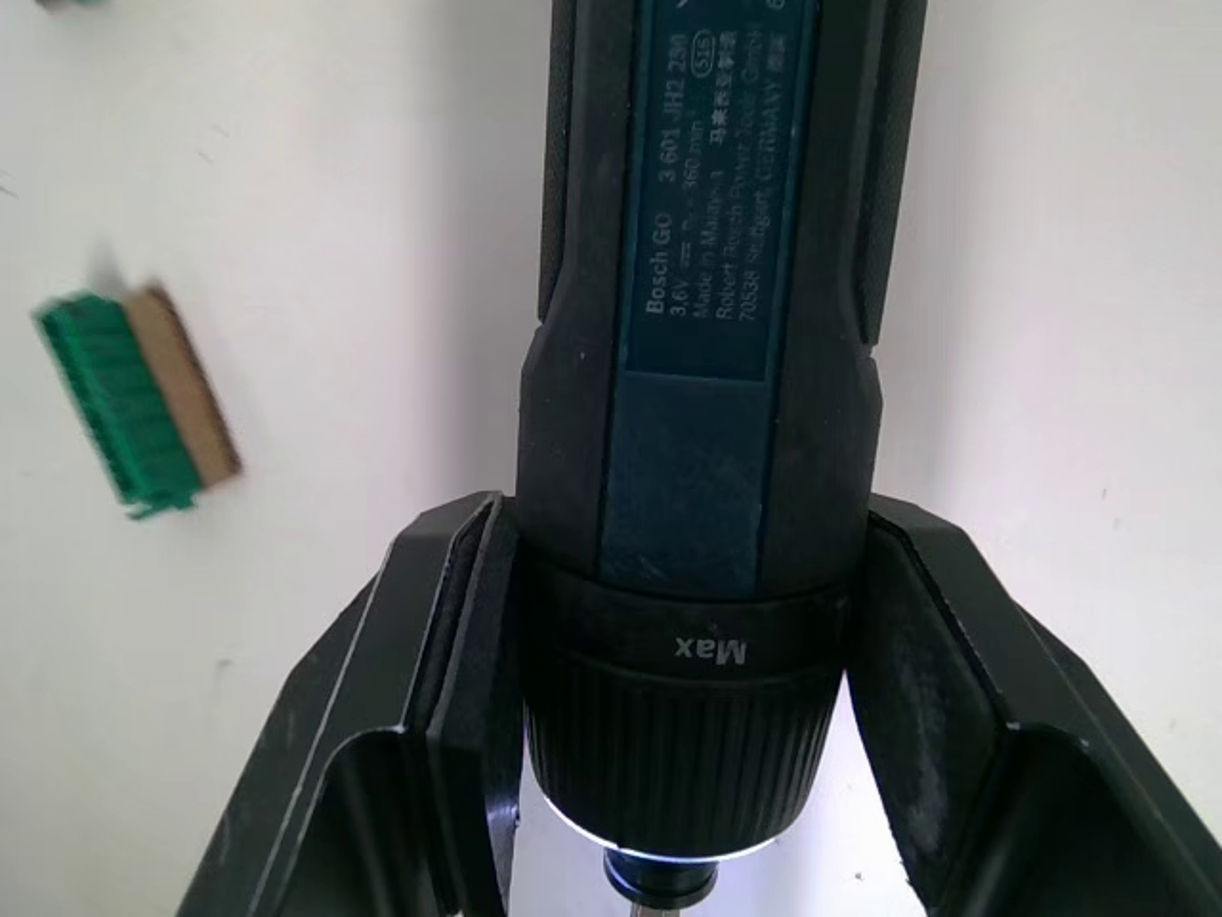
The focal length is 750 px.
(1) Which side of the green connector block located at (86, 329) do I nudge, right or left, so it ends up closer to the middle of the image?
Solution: left
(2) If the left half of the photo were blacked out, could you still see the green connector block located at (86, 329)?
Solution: no
